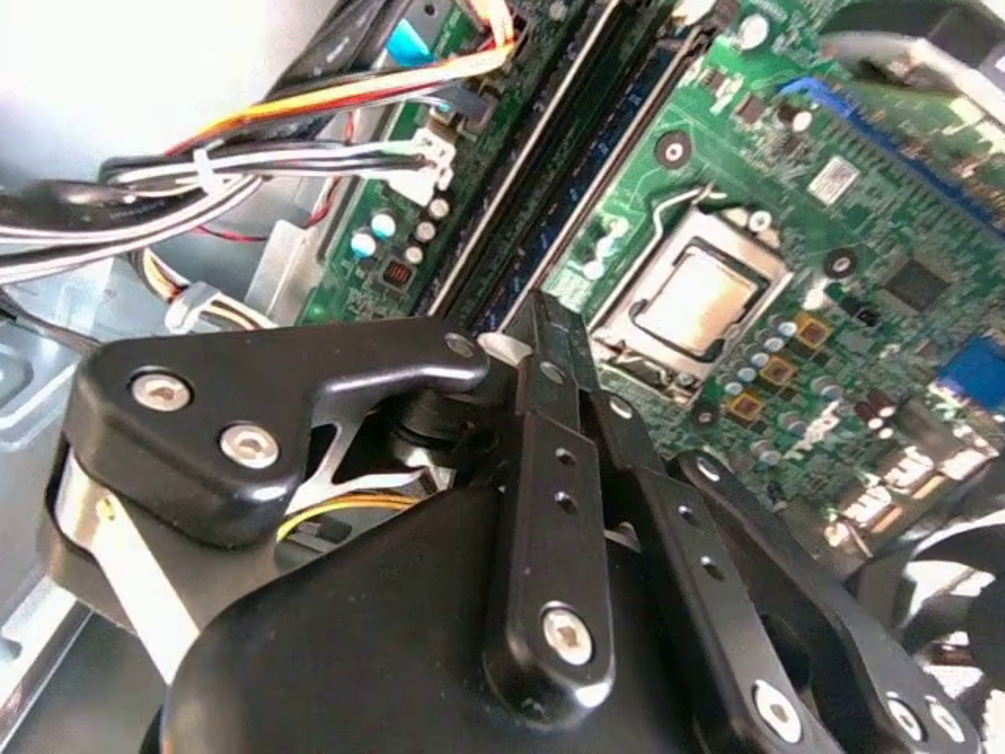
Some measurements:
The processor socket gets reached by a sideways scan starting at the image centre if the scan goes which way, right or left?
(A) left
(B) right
(B)

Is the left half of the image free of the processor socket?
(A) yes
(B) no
(A)

